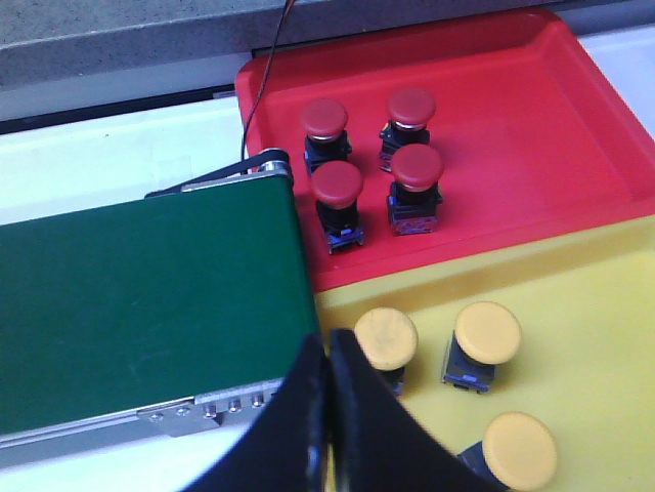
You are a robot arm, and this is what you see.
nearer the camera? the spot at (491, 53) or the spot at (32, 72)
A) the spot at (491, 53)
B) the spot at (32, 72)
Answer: B
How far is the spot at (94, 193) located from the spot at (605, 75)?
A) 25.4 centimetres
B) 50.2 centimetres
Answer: B
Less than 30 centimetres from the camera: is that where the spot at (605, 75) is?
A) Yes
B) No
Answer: B
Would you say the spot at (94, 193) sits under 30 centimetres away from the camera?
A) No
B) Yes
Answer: A
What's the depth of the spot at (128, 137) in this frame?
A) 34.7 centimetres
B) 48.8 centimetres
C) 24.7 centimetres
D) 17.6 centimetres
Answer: B
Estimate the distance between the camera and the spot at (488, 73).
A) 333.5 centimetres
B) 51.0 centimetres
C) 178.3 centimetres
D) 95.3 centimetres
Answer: B
